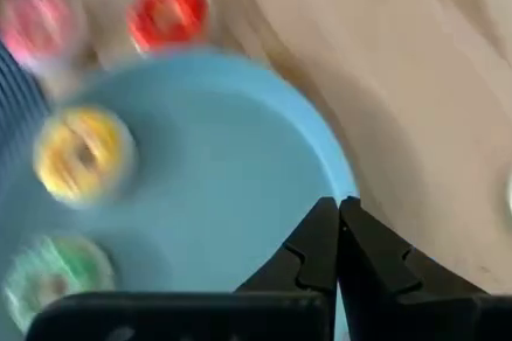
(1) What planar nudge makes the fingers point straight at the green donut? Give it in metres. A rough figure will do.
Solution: left: 0.14 m, then down: 0.06 m
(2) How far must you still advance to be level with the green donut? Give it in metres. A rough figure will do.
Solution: ~0.06 m
